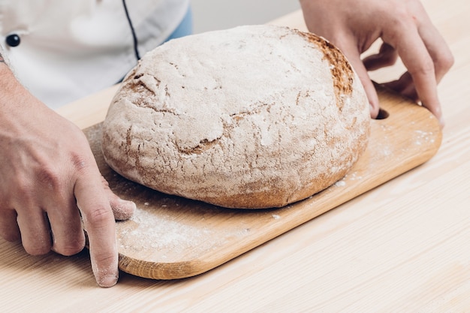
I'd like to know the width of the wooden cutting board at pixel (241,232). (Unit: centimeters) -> Probably around 19.5 cm.
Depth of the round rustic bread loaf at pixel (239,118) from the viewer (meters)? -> That's 0.847 m.
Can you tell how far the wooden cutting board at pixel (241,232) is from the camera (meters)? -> Approximately 0.841 m.
